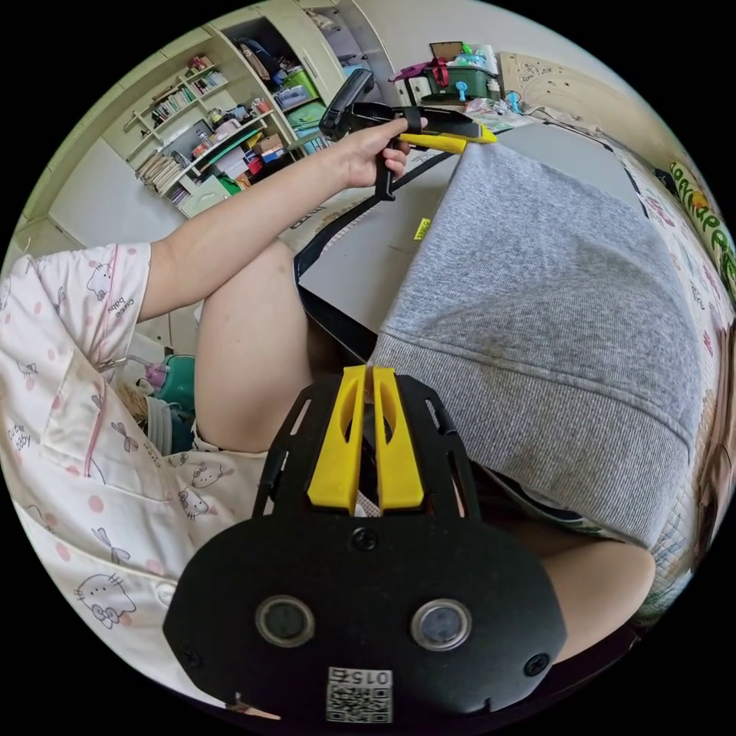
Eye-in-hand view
Q: I'd like to know which is nearer the camera: the surface at (x=336, y=277) or the surface at (x=540, y=244).
A: the surface at (x=540, y=244)
Q: What depth would a depth sensor at the camera report for the surface at (x=320, y=252)? Round it.
A: 13 inches
Q: distance camera the surface at (x=324, y=280)
Round it.
A: 12 inches
Q: dist the surface at (x=324, y=280) to the surface at (x=320, y=252)? Round it.
A: 3 inches
